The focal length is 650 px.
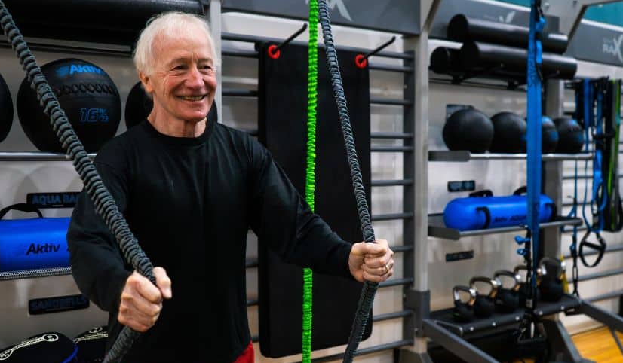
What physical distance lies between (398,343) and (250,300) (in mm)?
901

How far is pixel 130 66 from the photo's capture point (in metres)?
2.85

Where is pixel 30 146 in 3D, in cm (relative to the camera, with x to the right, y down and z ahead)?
(-113, -14, 263)

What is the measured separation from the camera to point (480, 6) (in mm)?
3861

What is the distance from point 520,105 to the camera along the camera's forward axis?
431 centimetres

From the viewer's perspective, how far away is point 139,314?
104 cm

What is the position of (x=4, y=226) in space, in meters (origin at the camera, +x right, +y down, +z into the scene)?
(-1.07, 0.16, 2.26)

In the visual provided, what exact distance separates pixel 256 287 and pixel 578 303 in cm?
193

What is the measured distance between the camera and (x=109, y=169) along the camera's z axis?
146cm

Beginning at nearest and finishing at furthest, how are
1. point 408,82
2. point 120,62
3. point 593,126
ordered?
1. point 120,62
2. point 408,82
3. point 593,126

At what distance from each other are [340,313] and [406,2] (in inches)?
65.5

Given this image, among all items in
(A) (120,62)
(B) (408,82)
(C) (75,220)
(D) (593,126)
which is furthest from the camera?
(D) (593,126)

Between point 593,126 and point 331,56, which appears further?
point 593,126

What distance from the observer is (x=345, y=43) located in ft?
11.4

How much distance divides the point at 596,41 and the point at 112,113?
11.6ft

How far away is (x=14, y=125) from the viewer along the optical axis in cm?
259

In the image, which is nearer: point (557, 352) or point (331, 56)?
point (331, 56)

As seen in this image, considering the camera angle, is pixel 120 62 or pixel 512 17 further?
pixel 512 17

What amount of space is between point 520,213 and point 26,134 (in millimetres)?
2601

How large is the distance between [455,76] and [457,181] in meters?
0.65

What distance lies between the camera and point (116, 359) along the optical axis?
111cm

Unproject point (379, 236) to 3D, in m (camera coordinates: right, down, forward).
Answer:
(0.39, 0.31, 3.65)

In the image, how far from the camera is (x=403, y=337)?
366cm
